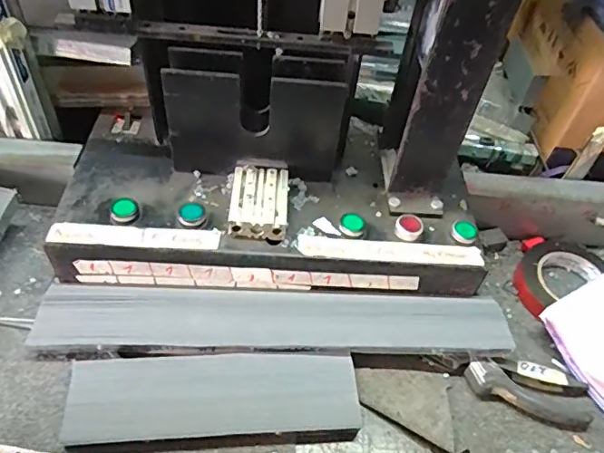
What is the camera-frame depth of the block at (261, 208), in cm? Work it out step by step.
Edges: (255, 166), (255, 239)
Actual span across the line of sight ≈ 7.9 cm
Apparent span = 239 - 166 = 73 px
Focal length ≈ 510 px
Distance = focal length · actual span / apparent span = 510 · 7.9 / 73 = 55.2 cm
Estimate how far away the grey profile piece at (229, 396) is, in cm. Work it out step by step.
Edges: (64, 409), (358, 394)
Actual span across the line of sight ≈ 28.2 cm
Apparent span = √((358 - 64)² + (409 - 394)²) = 294 px
Distance = focal length · actual span / apparent span = 510 · 28.2 / 294 = 48.9 cm
